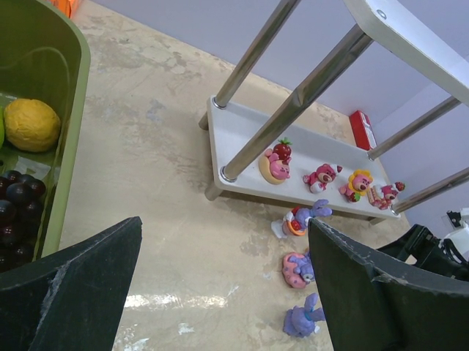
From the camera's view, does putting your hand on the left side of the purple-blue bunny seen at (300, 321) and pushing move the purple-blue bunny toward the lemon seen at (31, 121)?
No

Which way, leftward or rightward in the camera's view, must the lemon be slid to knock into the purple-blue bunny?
Rightward

